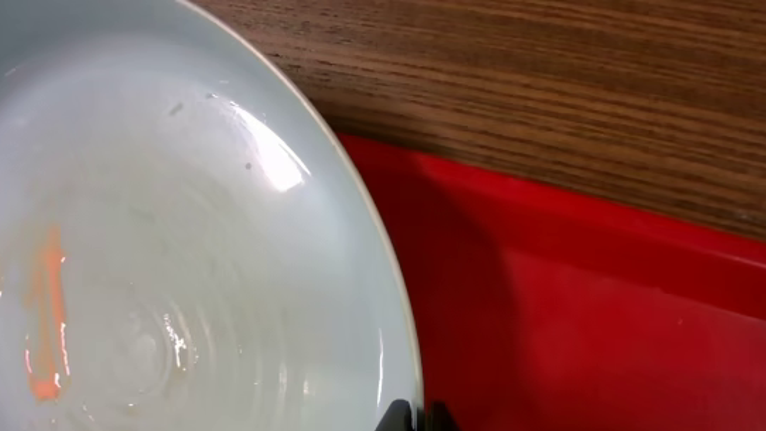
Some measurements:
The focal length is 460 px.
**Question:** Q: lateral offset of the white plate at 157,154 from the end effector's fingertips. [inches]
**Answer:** 2.6 in to the left

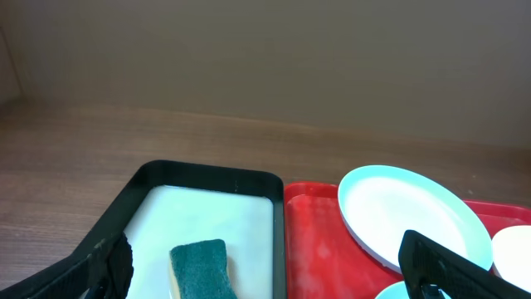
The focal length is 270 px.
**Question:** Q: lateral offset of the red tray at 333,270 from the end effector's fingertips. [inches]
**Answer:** 2.9 in to the right

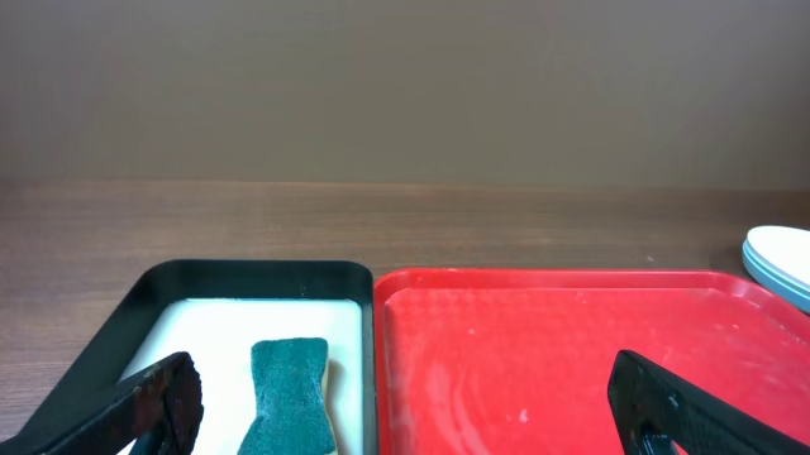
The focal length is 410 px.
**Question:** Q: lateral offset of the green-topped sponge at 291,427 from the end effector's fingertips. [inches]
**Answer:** 2.6 in to the left

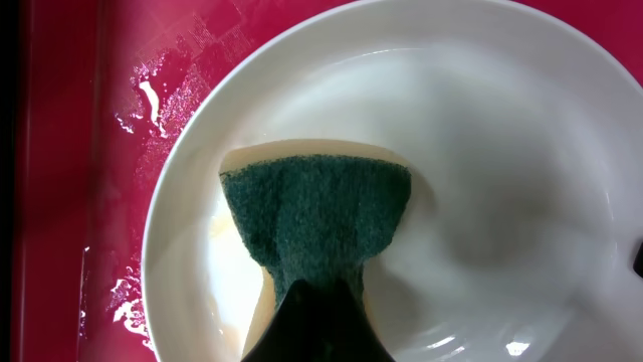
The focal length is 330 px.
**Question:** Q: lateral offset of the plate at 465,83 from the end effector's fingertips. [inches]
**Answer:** 2.0 in to the right

